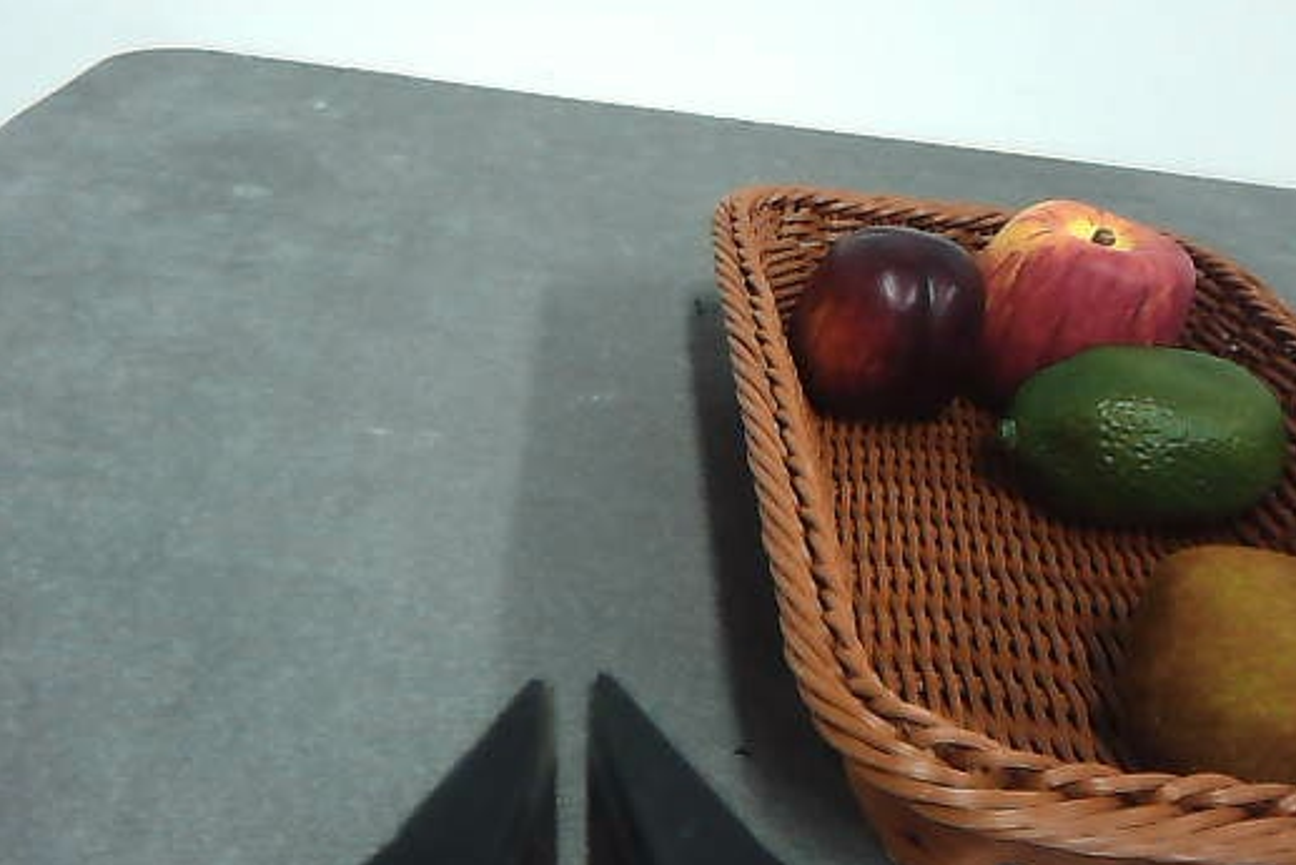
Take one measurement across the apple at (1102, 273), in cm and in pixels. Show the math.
Actual span ≈ 6.7 cm
Opposite edges: (984, 311), (1185, 248)
Apparent span = sqrt((1185 - 984)^2 + (311 - 248)^2) = 211 px
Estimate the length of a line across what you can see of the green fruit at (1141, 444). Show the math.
Actual span ≈ 5.4 cm
Opposite edges: (1141, 347), (1141, 527)
Apparent span = 527 - 347 = 180 px
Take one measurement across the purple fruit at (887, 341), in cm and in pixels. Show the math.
Actual span ≈ 6.4 cm
Opposite edges: (887, 226), (887, 417)
Apparent span = 417 - 226 = 191 px
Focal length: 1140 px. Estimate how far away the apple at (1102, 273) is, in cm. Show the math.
Depth = focal length * actual span / apparent span = 1140 * 6.7 / 211 = 36.2 cm
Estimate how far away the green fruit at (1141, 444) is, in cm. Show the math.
Depth = focal length * actual span / apparent span = 1140 * 5.4 / 180 = 34.2 cm
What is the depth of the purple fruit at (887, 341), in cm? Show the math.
Depth = focal length * actual span / apparent span = 1140 * 6.4 / 191 = 38.2 cm
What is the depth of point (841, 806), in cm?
26.3
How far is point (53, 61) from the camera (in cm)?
69.7
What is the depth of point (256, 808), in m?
0.245
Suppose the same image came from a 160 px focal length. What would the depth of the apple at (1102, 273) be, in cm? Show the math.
Depth = focal length * actual span / apparent span = 160 * 6.7 / 211 = 5.1 cm
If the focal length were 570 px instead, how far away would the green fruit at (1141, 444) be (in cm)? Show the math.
Depth = focal length * actual span / apparent span = 570 * 5.4 / 180 = 17.1 cm
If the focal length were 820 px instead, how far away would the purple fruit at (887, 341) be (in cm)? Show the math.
Depth = focal length * actual span / apparent span = 820 * 6.4 / 191 = 27.5 cm
